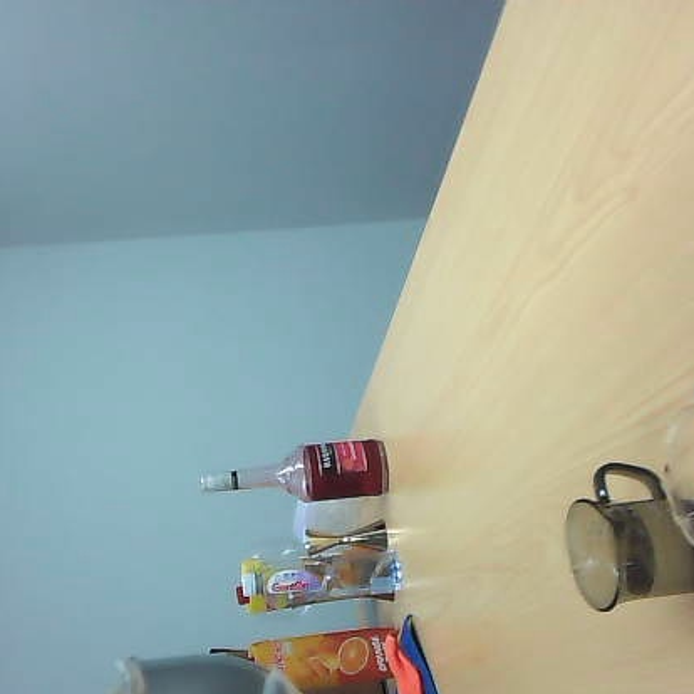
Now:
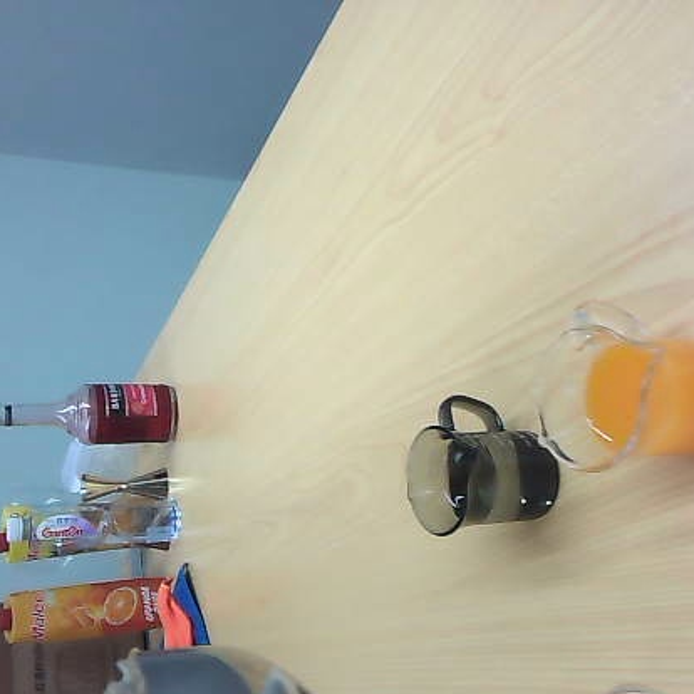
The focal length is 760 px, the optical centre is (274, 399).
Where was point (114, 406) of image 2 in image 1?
[326, 465]
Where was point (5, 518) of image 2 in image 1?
[243, 573]
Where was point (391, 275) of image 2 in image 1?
[552, 333]
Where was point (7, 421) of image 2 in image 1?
[234, 486]
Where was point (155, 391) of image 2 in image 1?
[363, 447]
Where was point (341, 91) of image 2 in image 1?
[489, 155]
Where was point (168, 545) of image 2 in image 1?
[393, 596]
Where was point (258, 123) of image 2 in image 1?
hidden
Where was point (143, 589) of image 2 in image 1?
[373, 639]
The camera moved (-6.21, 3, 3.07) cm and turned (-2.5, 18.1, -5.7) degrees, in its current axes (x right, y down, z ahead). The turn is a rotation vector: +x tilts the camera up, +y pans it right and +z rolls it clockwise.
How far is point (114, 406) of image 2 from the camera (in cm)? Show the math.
Same point in image 1: (326, 465)
Lens distortion: small
With the camera's turn undone = (326, 465) rotated by (2.5, -18.1, 5.7) degrees = (77, 426)
Parallax in x = 77 - 114 = -37 px
Pixels from centre = 77 - 274 = -197 px
Depth = (focal length · move right - pixels from centre · move ahead) / parallax = (760 · (-6.21) - (-197) · 3.07) / (-37) = (-4719.6 - (-604.79)) / (-37) = -4114.81 / (-37) = 111.2 cm
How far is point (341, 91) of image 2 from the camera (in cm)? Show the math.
Same point in image 1: (489, 155)
Lens distortion: small
With the camera's turn undone = (489, 155) rotated by (2.5, -18.1, 5.7) degrees = (269, 139)
Parallax in x = 269 - 341 = -72 px
Pixels from centre = 269 - 274 = -5 px
Depth = (focal length · move right - pixels from centre · move ahead) / parallax = (760 · (-6.21) - (-5) · 3.07) / (-72) = (-4719.6 - (-15.35)) / (-72) = -4704.25 / (-72) = 65.3 cm
